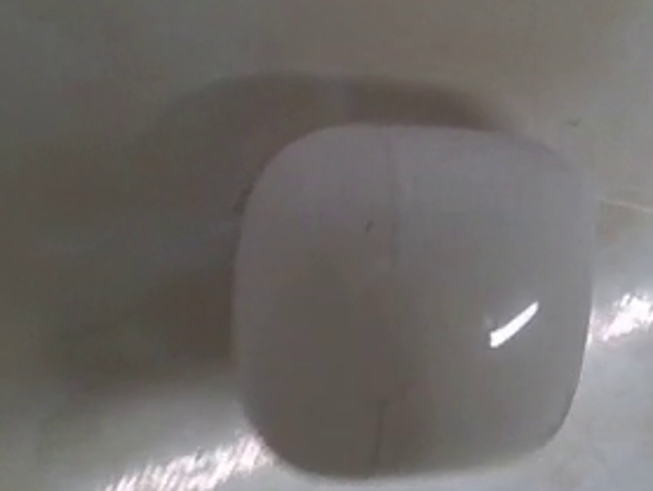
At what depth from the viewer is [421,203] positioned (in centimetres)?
10.6

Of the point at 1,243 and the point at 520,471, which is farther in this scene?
the point at 520,471

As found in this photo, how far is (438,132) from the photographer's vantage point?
112 millimetres

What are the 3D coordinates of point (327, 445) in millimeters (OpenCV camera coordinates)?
(0, 24, 111)

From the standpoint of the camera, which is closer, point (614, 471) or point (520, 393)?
point (520, 393)

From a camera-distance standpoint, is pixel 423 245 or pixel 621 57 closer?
pixel 423 245

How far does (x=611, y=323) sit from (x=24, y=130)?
8.8 centimetres

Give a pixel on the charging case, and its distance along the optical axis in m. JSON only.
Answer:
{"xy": [414, 301], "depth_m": 0.107}

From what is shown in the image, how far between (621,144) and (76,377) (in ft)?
0.27

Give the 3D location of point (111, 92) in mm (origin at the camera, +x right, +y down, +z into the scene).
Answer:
(-27, -19, 115)

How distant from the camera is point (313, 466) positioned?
113 millimetres

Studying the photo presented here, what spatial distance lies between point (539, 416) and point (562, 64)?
4.8cm

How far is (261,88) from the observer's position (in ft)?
0.39

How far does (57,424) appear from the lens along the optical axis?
0.12m

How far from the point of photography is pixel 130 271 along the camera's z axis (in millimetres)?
121

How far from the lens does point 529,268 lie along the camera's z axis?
113mm

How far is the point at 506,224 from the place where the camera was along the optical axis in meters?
0.11
